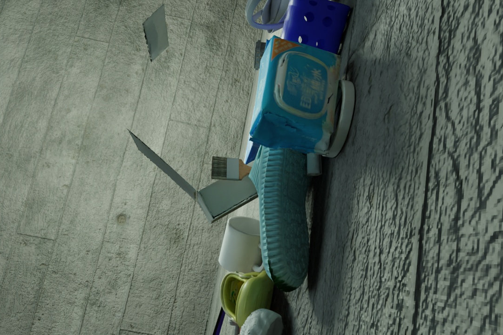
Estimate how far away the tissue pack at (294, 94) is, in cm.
49.7
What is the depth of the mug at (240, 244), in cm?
86.7
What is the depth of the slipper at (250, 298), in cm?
66.8
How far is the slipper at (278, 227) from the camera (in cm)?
55.5
